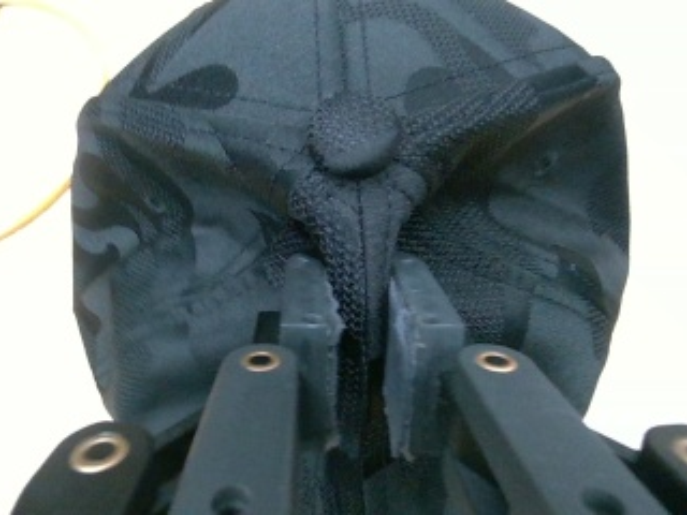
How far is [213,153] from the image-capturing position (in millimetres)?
103

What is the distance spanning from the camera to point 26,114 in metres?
0.244

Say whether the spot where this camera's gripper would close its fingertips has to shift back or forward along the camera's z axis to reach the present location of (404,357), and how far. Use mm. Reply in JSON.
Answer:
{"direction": "back", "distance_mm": 34}

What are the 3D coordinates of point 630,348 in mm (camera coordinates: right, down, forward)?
(117, 37, 198)

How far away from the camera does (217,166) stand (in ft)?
0.345

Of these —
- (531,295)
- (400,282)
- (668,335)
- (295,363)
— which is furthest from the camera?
(668,335)

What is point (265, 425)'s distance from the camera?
0.058 meters

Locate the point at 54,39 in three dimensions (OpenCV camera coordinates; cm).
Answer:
(-16.8, -12.7, 25.9)

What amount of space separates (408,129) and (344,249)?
3.0cm

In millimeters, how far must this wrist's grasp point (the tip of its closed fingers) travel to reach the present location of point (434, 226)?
25

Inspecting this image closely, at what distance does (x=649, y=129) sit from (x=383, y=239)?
0.646 feet

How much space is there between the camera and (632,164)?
0.223 metres

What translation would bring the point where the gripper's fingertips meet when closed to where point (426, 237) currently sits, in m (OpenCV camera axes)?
(0.018, -0.011, 0.001)

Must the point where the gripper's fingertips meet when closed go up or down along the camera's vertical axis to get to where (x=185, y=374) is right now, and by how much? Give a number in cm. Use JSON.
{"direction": "down", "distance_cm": 2.0}

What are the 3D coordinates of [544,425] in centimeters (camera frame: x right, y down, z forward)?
(2.5, 2.1, 6.0)

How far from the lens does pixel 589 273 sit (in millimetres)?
130

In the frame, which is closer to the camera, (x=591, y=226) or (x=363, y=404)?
(x=363, y=404)

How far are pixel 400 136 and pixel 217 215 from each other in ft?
0.166

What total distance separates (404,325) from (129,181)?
84mm

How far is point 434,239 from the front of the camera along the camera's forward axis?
11.4 cm

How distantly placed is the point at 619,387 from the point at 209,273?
0.557ft

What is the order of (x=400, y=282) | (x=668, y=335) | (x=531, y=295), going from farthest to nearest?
1. (x=668, y=335)
2. (x=531, y=295)
3. (x=400, y=282)

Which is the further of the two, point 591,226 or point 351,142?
point 591,226

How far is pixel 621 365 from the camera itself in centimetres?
19.6

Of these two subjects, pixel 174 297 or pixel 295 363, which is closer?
pixel 295 363

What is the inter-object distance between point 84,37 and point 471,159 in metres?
0.256

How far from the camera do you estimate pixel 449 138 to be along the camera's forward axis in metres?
0.100
